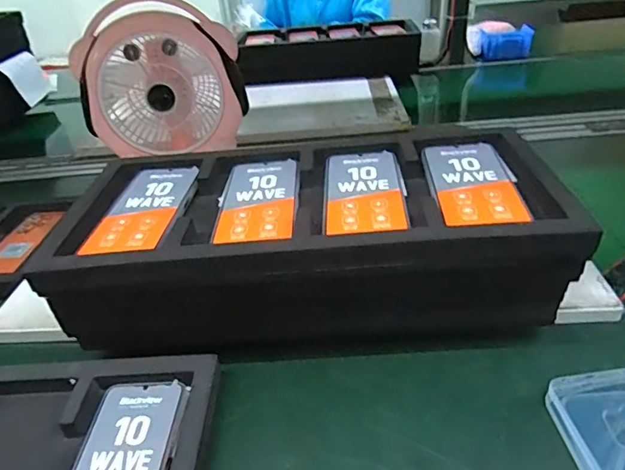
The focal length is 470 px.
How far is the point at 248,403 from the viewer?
45.3cm

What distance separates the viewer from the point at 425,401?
1.415 ft

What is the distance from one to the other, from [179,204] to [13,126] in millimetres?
977

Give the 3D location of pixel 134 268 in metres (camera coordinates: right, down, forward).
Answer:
(-0.153, 0.029, 0.409)

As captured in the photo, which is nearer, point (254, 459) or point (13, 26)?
point (254, 459)

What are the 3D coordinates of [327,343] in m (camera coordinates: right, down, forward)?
(0.015, 0.113, 0.497)

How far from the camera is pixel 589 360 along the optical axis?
452mm

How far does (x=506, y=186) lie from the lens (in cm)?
46.5

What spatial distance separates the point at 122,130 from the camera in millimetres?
792

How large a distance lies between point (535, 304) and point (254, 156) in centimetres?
34.4

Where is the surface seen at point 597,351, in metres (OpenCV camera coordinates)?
(0.277, 0.112, 0.460)

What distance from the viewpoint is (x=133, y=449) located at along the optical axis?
15.96 inches

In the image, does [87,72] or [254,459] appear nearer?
[254,459]

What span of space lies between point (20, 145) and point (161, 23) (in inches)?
29.19

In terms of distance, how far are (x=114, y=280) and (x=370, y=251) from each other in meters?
0.23

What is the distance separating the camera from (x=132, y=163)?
0.57m

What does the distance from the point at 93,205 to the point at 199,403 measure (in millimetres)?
241

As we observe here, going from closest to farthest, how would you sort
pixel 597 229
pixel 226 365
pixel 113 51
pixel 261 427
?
1. pixel 597 229
2. pixel 261 427
3. pixel 226 365
4. pixel 113 51

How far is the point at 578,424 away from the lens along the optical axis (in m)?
0.40

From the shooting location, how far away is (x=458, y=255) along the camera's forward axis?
0.40 metres

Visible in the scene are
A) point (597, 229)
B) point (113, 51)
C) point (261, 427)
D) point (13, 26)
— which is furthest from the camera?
point (13, 26)

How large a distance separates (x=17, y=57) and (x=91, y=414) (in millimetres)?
1090

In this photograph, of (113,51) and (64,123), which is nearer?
(113,51)
